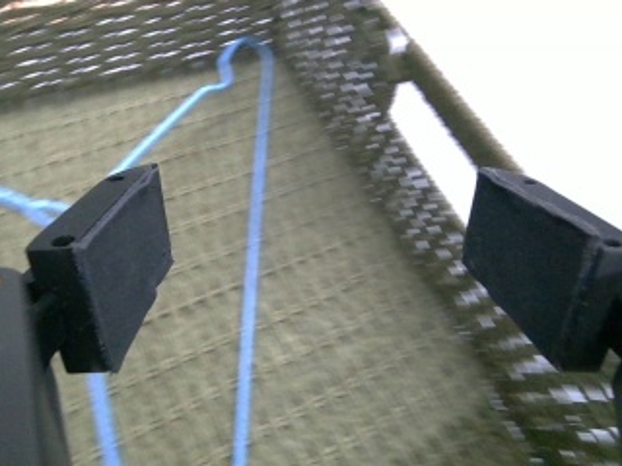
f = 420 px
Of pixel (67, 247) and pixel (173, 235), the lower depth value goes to pixel (67, 247).
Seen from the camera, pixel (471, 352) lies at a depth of 24.7 cm.
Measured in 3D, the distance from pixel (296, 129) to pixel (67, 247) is 25.2 cm.
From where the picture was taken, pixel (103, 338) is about 7.7 cm away.
